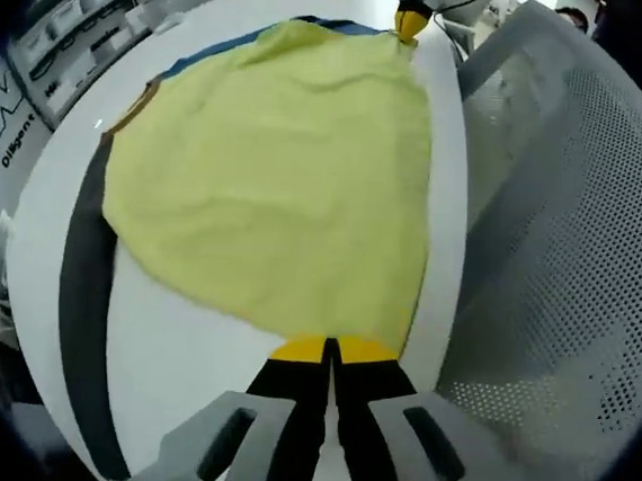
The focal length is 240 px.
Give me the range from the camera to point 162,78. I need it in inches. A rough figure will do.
The camera is 10 in from point 162,78.
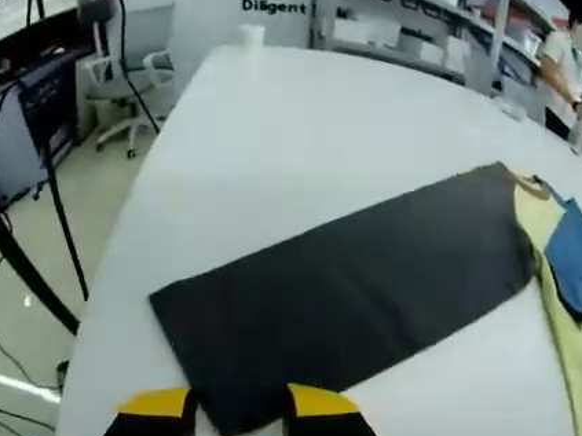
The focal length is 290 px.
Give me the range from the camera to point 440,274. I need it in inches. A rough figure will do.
The camera is 7 in from point 440,274.
